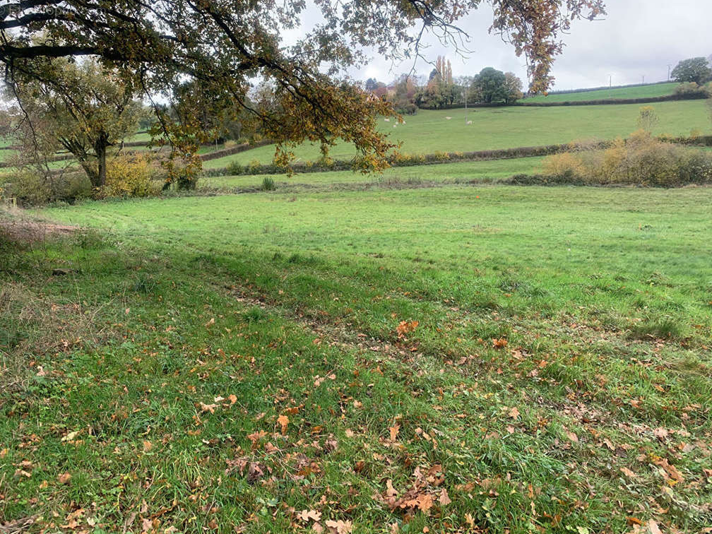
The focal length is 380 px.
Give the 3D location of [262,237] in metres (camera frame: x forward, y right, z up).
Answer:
(18.66, -4.62, 1.44)

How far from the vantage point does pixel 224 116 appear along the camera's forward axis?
1206cm

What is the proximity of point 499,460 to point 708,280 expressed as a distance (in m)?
10.5

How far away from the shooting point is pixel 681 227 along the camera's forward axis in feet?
61.5

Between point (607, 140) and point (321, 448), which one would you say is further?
point (607, 140)

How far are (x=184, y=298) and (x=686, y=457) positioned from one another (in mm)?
8603

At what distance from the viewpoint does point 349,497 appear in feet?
11.5

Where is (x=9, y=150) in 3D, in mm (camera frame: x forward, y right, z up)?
(31864, -28985, 9773)

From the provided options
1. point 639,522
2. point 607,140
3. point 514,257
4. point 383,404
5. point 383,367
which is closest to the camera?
point 639,522

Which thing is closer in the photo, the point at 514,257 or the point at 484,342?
the point at 484,342

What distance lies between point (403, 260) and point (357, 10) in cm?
767

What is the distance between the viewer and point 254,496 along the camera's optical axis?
3.48 metres

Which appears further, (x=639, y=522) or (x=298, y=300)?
(x=298, y=300)

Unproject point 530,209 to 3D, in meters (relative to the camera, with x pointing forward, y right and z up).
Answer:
(27.26, 12.64, 4.17)

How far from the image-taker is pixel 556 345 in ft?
20.9

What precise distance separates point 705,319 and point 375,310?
21.2 ft

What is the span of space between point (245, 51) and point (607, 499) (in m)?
12.2

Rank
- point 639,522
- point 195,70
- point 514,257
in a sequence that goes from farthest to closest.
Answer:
point 514,257 > point 195,70 > point 639,522

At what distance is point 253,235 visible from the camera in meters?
19.2

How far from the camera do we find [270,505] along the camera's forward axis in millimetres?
3399

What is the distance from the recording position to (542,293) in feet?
29.7

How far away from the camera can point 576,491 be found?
3.52 m

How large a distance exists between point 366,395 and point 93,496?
3021 mm
